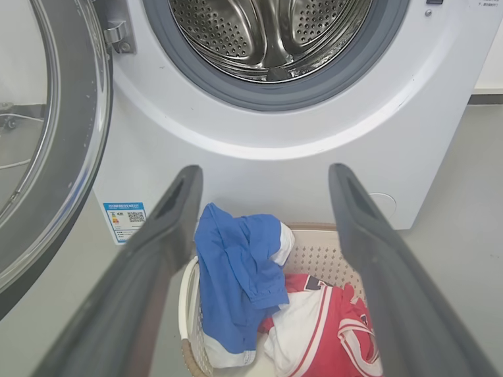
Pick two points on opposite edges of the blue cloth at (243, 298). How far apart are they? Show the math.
Real span ≈ 20.7 cm
Opposite edges: (236, 218), (249, 361)
Span in pixels = √((249 − 236)² + (361 − 218)²) = 144 px
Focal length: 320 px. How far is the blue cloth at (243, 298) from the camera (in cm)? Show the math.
Distance from the camera = focal length × real span / span in pixels = 320 × 20.7 / 144 = 46.0 cm
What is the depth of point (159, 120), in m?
0.482
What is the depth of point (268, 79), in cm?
50.9
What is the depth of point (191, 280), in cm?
44.8
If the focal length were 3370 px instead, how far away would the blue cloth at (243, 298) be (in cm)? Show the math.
Distance from the camera = focal length × real span / span in pixels = 3370 × 20.7 / 144 = 484.4 cm
